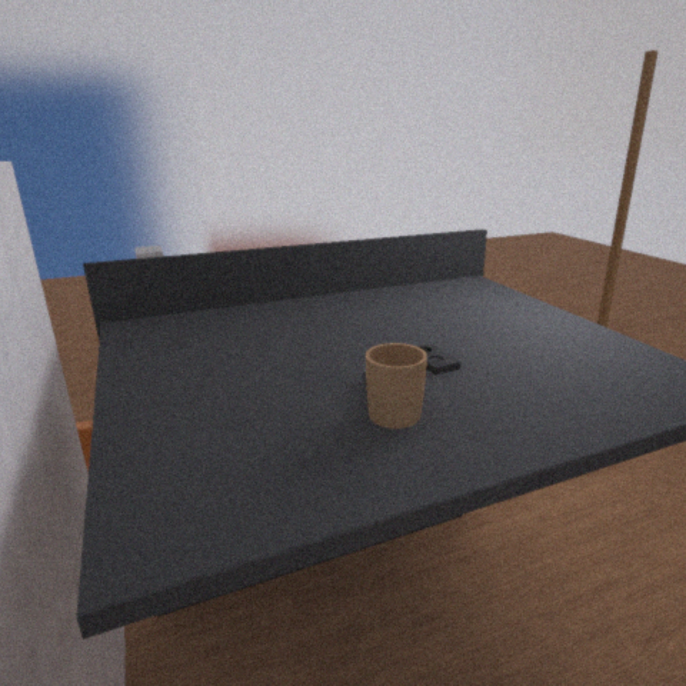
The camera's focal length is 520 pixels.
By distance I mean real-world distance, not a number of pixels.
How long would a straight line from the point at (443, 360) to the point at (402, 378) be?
around 0.223m

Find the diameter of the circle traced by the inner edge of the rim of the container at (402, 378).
around 0.075m

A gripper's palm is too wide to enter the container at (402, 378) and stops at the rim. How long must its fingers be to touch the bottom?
around 0.086m

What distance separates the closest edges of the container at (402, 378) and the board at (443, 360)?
around 0.110m

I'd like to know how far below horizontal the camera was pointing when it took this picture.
around 22°

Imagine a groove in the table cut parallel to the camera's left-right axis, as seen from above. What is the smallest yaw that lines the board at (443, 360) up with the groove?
around 65°

